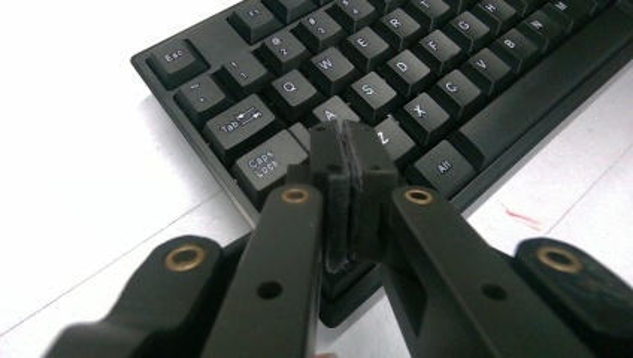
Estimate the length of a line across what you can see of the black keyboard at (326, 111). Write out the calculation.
True size ≈ 15.9 cm
Edges: (166, 111), (571, 111)
Apparent size = 571 - 166 = 405 px
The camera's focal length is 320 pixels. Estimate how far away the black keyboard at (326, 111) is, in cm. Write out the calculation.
Depth = focal length × true size / apparent size = 320 × 15.9 / 405 = 12.6 cm
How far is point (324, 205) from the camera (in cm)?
8.5
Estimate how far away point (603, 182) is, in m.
0.131
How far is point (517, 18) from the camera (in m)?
0.148
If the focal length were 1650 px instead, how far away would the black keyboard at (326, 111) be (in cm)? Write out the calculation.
Depth = focal length × true size / apparent size = 1650 × 15.9 / 405 = 64.8 cm
